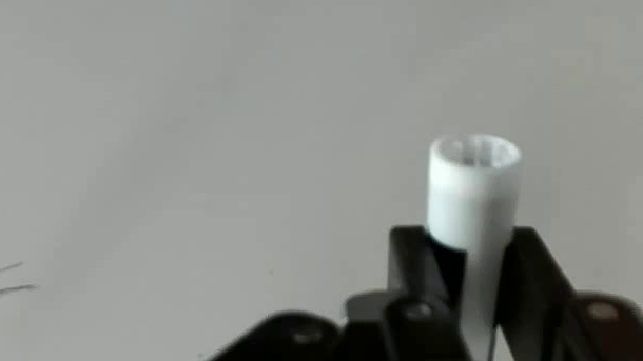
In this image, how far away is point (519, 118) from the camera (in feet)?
1.142

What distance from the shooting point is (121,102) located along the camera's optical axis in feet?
1.067

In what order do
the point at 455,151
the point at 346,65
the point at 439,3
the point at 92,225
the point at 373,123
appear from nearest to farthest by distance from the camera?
1. the point at 455,151
2. the point at 92,225
3. the point at 373,123
4. the point at 346,65
5. the point at 439,3

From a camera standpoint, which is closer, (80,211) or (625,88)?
(80,211)

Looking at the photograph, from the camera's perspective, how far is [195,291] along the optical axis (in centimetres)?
26.9

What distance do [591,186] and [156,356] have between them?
0.192 metres

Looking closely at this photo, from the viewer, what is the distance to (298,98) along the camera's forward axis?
33.9 centimetres

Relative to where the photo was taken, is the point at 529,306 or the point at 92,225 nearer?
the point at 529,306

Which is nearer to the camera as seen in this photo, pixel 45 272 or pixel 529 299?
pixel 529 299

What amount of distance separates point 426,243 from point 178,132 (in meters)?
0.182

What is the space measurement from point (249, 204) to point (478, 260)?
0.488 feet

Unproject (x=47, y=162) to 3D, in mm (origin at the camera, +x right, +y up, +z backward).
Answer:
(-106, 7, -299)

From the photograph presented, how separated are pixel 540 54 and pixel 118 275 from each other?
23.1 cm

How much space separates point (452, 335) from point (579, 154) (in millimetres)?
238

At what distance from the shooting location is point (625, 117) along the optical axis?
358 mm

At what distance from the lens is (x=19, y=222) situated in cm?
27.9

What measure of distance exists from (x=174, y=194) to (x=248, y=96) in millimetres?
63

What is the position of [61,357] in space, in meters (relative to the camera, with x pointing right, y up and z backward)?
(-0.083, -0.057, -0.247)

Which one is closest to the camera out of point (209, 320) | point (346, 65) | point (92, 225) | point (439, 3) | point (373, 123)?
point (209, 320)

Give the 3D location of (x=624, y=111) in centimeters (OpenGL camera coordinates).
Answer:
(14.1, 3.2, -36.0)

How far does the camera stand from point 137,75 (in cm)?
33.7

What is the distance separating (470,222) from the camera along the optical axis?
0.158m

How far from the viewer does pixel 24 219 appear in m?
0.280
